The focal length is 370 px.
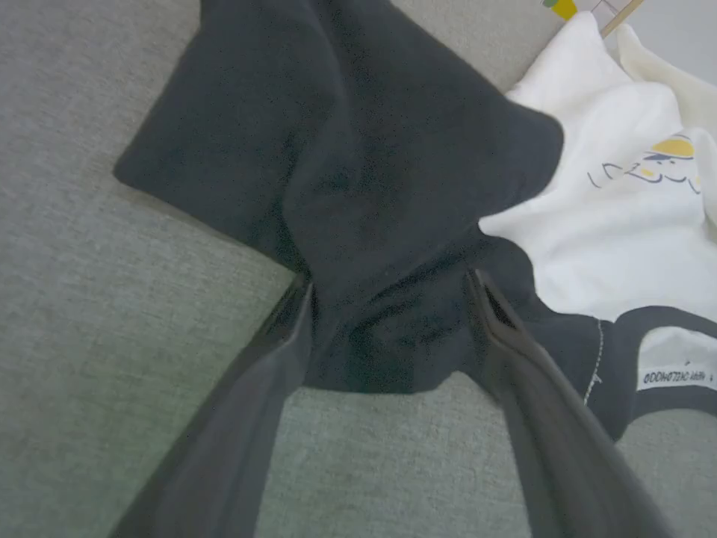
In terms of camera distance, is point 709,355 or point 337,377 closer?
point 337,377

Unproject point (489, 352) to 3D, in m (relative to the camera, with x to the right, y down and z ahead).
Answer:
(0.031, 0.020, 0.087)

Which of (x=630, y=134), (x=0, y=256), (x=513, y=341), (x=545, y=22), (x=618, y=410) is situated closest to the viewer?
(x=513, y=341)

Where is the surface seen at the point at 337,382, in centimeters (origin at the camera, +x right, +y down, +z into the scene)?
(-0.7, 3.9, 12.8)

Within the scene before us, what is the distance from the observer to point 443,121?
0.134 m

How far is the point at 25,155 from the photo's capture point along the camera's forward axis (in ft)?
0.377

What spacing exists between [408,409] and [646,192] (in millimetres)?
177

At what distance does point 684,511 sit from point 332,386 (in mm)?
194

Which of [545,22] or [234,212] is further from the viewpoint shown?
[545,22]

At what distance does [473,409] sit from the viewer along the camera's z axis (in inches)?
5.73

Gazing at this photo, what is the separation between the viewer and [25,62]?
123 mm

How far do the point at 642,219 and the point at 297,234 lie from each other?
0.186m

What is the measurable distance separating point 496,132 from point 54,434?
6.55 inches

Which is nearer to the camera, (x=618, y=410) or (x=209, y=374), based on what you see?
(x=209, y=374)

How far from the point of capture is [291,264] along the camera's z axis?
13.4 centimetres

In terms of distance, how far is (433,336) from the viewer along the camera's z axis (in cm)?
13.2

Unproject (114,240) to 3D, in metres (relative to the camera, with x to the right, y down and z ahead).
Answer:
(-0.077, -0.009, 0.117)

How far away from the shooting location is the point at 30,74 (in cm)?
12.3

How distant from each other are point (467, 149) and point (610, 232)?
104mm

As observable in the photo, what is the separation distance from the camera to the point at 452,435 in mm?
139

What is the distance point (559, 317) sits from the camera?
157 millimetres

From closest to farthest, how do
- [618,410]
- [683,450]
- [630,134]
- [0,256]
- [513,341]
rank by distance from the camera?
1. [513,341]
2. [0,256]
3. [618,410]
4. [683,450]
5. [630,134]

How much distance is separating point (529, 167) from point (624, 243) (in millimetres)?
94
